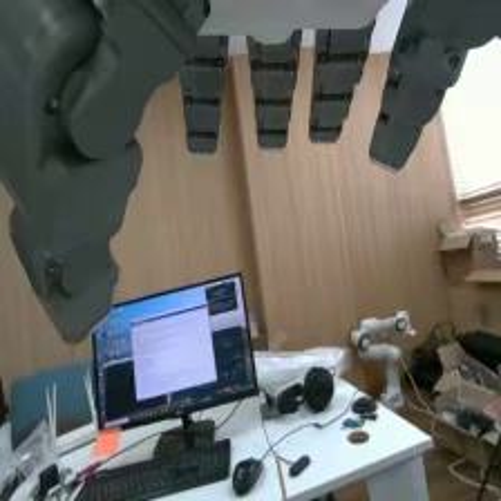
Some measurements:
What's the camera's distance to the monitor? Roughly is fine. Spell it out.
one hundred five centimetres
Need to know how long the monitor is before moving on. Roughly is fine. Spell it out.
fifty-three centimetres
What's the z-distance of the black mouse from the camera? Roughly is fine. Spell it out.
seventy-five centimetres
